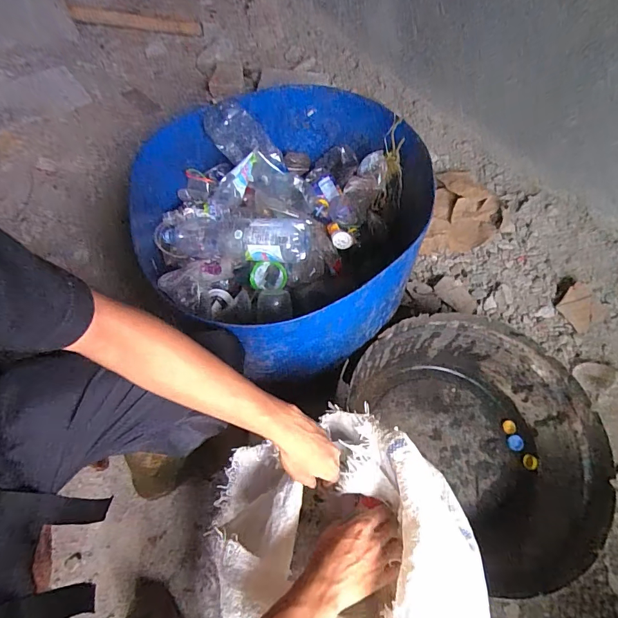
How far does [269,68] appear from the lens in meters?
1.561

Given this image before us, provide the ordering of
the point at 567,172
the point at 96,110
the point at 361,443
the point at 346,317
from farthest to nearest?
the point at 96,110 > the point at 567,172 > the point at 346,317 > the point at 361,443

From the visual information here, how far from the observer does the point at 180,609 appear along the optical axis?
76.4 cm

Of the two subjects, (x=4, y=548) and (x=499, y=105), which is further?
(x=499, y=105)

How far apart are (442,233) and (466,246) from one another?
8.1cm

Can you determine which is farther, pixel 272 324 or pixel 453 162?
pixel 453 162

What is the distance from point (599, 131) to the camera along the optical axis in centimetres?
110.7

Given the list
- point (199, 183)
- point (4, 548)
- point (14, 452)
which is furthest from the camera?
point (199, 183)

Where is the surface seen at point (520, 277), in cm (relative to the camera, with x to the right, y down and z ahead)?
(61.4, -9.2, 115.5)

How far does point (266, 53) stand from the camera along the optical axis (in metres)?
1.759

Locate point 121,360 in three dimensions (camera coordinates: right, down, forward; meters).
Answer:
(-0.189, 0.052, 0.402)

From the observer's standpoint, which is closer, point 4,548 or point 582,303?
point 4,548

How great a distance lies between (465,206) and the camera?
4.059 feet

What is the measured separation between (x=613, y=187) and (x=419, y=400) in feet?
2.729

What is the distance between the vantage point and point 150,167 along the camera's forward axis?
2.971ft

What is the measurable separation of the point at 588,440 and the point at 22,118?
6.425 ft

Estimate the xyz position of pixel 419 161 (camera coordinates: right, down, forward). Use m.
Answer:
(0.227, -0.302, 0.817)

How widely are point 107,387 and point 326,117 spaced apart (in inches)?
29.02

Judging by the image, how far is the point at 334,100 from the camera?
0.872m

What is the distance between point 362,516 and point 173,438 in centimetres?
27.7

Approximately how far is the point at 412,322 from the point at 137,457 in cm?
58.5

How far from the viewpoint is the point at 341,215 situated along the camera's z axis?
2.991ft

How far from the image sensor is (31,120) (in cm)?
144.4
